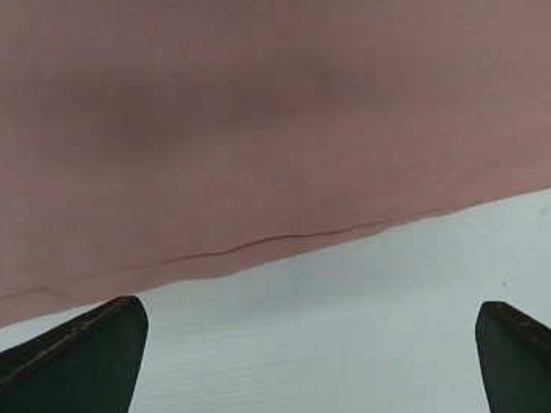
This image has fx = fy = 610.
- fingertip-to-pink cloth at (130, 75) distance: 4.1 in
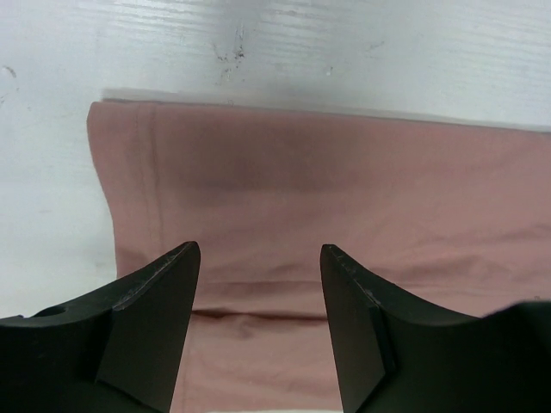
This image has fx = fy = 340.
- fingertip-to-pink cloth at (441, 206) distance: 4.3 in
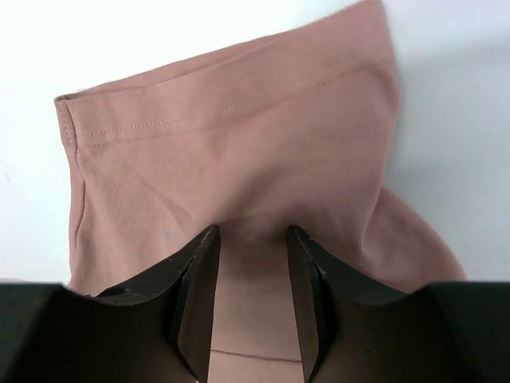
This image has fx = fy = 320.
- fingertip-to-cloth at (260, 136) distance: 1.8 in
